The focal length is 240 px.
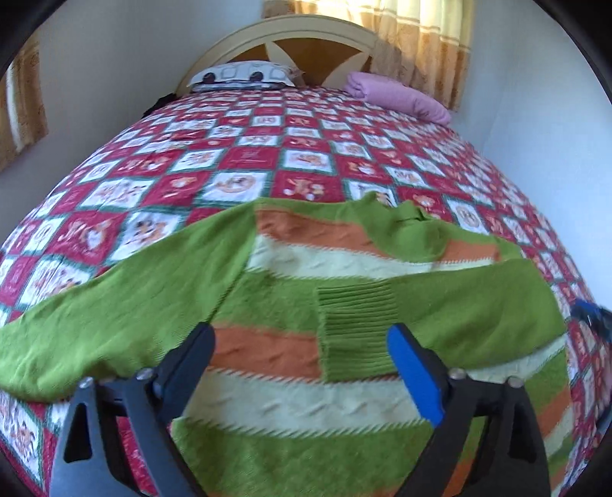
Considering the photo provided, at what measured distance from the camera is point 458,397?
5.4cm

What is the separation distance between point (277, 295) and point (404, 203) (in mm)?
209

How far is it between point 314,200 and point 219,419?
242 millimetres

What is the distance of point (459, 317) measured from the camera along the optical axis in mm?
163

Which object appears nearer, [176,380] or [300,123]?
[176,380]

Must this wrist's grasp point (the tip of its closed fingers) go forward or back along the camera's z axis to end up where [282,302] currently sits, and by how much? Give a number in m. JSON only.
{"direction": "forward", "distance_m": 0.048}

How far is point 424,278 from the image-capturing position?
7.36 inches

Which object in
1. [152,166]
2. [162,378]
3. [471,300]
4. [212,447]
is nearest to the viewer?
[162,378]

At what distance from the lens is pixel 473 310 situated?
168 millimetres

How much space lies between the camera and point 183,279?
186 mm

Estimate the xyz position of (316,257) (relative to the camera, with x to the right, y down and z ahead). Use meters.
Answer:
(0.017, -0.003, 0.216)

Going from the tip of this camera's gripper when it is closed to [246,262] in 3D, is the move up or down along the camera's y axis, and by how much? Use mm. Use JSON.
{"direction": "up", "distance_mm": 34}

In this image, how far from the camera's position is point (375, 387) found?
13.9 centimetres

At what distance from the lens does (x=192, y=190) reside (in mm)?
273

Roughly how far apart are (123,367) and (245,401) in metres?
0.09

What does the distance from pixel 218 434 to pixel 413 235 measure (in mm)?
256

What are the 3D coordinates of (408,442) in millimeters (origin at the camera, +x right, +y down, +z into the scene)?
(75, 123, 110)

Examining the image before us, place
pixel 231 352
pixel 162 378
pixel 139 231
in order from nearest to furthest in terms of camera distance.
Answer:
pixel 162 378
pixel 231 352
pixel 139 231

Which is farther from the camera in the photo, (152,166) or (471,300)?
(152,166)

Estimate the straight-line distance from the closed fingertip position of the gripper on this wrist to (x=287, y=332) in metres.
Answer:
0.04

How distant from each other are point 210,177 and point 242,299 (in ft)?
0.70

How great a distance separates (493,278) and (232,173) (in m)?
0.37

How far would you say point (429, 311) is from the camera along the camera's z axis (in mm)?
168

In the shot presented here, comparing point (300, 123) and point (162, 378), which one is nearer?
point (162, 378)

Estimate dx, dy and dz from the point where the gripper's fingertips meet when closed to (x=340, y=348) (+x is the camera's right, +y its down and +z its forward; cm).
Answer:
(2.8, 2.4, 1.7)

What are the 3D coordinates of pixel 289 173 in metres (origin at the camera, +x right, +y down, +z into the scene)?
(-0.012, -0.122, 0.313)

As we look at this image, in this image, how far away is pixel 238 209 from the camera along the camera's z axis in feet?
0.76
